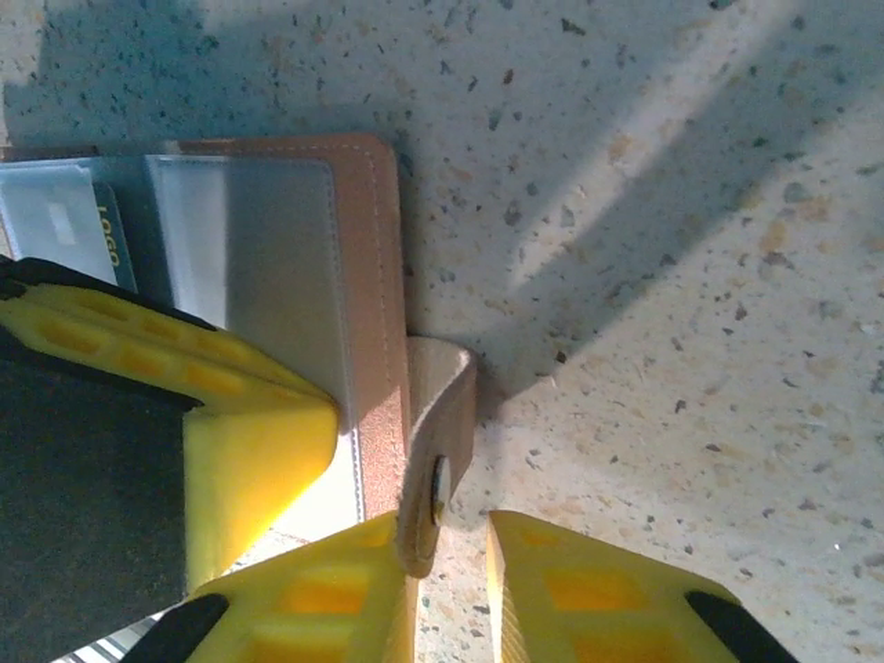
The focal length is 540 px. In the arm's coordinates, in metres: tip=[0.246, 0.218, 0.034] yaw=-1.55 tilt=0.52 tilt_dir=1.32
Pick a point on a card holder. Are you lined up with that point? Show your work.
Card holder: pixel (372, 278)
Going straight down, the gripper lands at: (510, 466)
Gap right in the picture ≈ -0.026 m
Gap up in the picture ≈ 0.040 m
Picture right, in the arm's axes = (cos(yaw), sin(yaw)) = (cos(-1.55), sin(-1.55)) = (0.021, -1.000)
Picture up, in the arm's axes = (-sin(yaw), cos(yaw)) = (1.000, 0.021)
Move = gap right · picture right + gap up · picture up = -0.026 · (0.021, -1.000) + 0.040 · (1.000, 0.021) = (0.039, 0.027) m
Target = tip + move = (0.246, 0.218) + (0.039, 0.027) = (0.285, 0.245) m
Distance to move = √(0.039² + 0.027²) = 0.047 m
Lined up (within 0.02 m)? 0.047 ≥ 0.02, so no
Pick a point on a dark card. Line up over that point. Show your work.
Dark card: pixel (109, 231)
Going straight down, the gripper lands at: (510, 466)
Gap right in the picture ≈ -0.102 m
Gap up in the picture ≈ 0.046 m
Picture right, in the arm's axes = (cos(yaw), sin(yaw)) = (cos(-1.55), sin(-1.55)) = (0.021, -1.000)
Picture up, in the arm's axes = (-sin(yaw), cos(yaw)) = (1.000, 0.021)
Move = gap right · picture right + gap up · picture up = -0.102 · (0.021, -1.000) + 0.046 · (1.000, 0.021) = (0.044, 0.103) m
Target = tip + move = (0.246, 0.218) + (0.044, 0.103) = (0.290, 0.321) m
Distance to move = √(0.044² + 0.103²) = 0.112 m
Lined up to begin with (within 0.02 m)? 0.112 ≥ 0.02, so no
